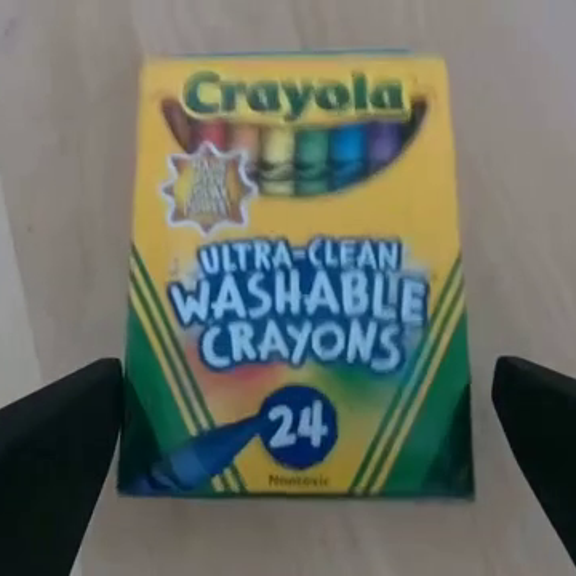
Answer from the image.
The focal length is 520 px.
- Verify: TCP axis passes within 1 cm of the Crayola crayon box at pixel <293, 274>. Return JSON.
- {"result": false}
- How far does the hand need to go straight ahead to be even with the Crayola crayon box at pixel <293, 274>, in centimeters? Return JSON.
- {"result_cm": 0.7}
